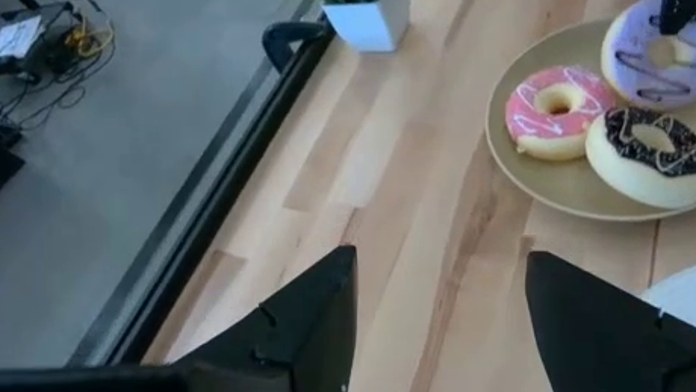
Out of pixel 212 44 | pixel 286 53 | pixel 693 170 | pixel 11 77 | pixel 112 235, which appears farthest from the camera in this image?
pixel 11 77

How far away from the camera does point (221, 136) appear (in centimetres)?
197.8

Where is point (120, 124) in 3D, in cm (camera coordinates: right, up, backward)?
(-100.1, 31.8, -228.3)

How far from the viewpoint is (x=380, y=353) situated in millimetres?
350

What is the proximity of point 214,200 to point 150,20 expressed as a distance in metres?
2.62

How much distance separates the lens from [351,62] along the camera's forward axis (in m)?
0.54

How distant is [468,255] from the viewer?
1.189 feet

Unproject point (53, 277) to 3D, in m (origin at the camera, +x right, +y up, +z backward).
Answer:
(-1.040, -0.290, -1.868)

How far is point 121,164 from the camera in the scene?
211.9cm

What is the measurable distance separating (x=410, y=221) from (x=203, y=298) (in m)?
0.19

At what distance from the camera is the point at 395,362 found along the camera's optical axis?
0.34 meters

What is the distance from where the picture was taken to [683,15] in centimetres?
28.6

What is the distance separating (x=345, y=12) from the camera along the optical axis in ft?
1.57

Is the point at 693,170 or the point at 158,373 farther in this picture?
the point at 693,170

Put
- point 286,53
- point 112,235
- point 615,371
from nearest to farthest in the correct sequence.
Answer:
point 615,371 → point 286,53 → point 112,235

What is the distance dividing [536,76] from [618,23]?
0.234ft

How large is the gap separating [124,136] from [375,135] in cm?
201.6

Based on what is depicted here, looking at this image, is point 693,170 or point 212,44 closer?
point 693,170

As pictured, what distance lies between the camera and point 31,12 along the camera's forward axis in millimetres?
2917

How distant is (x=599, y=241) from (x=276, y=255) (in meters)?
0.26

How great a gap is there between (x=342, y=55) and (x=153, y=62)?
2.20 metres

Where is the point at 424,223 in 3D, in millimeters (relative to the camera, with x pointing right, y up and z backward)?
(62, -22, -393)

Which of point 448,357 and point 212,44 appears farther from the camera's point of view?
point 212,44
